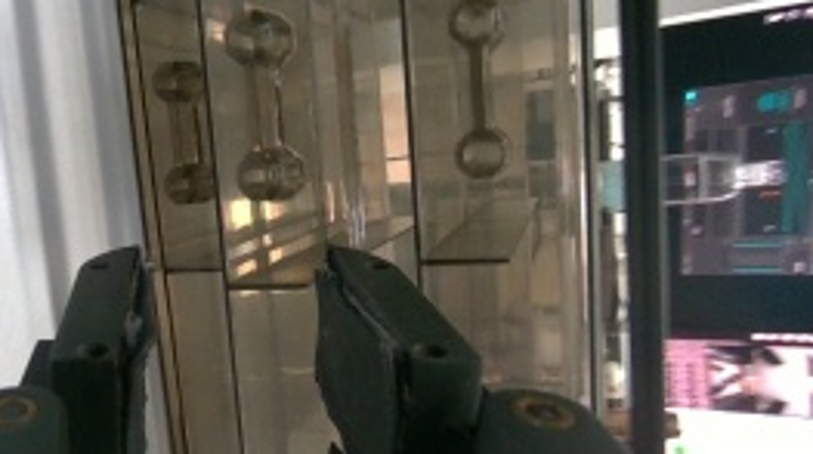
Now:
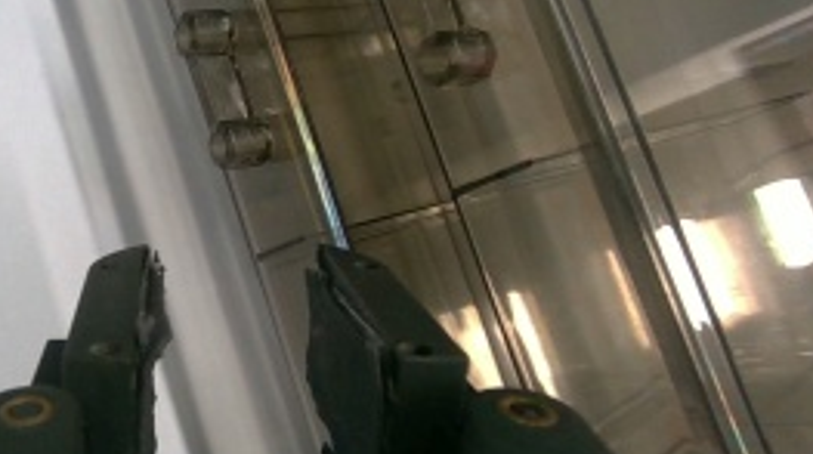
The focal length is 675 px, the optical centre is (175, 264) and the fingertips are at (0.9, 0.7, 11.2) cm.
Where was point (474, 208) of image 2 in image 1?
[436, 281]
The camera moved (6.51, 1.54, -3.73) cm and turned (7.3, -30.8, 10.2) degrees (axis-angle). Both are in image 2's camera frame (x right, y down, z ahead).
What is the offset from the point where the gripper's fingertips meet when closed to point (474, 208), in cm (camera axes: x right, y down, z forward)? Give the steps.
In image 1: (436, 281)
Lens distortion: small
Corrected for the turn = (436, 281) rotated by (-7.3, 30.8, -10.2) degrees = (1049, 285)
Shift in x = 1049 - 474 = 575 px
Pixels from centre = 1049 - 175 = 874 px
Depth = (focal length * move right - pixels from centre * move ahead) / shift = (675 * 6.51 - 874 * (-3.73)) / 575 = (4394.25 - (-3260.02)) / 575 = 7654.27 / 575 = 13.3 cm
Right of the camera = (x - centre x) * depth / focal length = (474 - 175) * 13.3 / 675 = 5.9 cm
Down from the camera = (y - centre y) * depth / focal length = (208 - 264) * 13.3 / 675 = -1.1 cm
From the fingertips = (right, down, depth) - fingertips = (5.9, -1.1, 13.3) - (0.9, 0.7, 11.2) = (5.0, -1.8, 2.1) cm
Between the fingers? no
